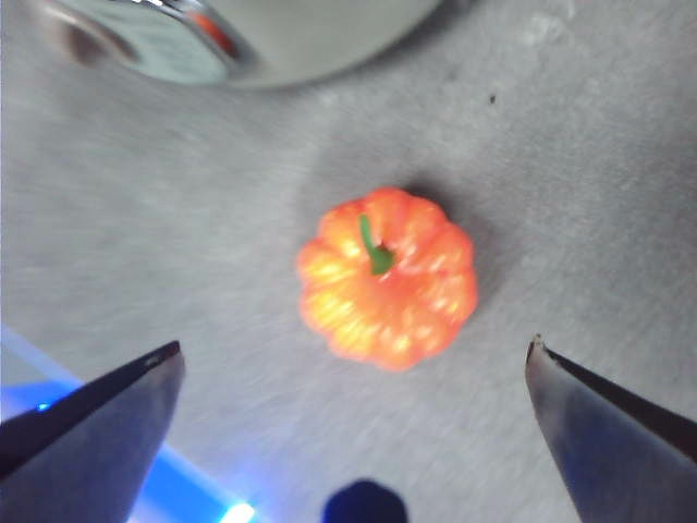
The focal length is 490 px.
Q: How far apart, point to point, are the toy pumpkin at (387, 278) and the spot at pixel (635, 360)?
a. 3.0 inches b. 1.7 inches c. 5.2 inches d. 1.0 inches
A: c
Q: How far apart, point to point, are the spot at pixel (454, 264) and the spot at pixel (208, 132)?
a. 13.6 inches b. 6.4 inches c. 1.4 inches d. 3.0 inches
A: b
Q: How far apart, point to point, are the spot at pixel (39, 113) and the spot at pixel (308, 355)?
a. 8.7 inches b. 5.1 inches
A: a
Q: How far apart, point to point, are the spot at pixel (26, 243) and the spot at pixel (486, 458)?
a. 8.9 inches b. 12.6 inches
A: b
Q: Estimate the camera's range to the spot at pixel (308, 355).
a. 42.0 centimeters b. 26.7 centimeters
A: b
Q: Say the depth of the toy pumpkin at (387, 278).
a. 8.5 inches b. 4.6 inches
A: a
